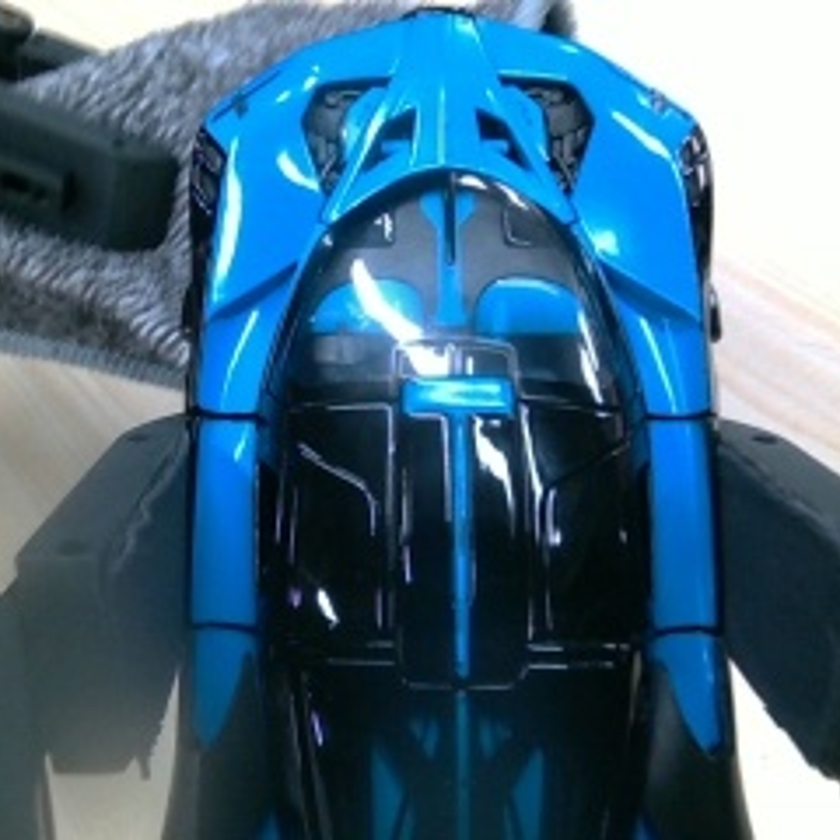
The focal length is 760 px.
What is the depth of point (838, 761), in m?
0.069
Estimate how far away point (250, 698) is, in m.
0.078
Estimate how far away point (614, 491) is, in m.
0.080
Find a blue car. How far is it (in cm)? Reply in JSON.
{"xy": [453, 684], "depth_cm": 7.8}
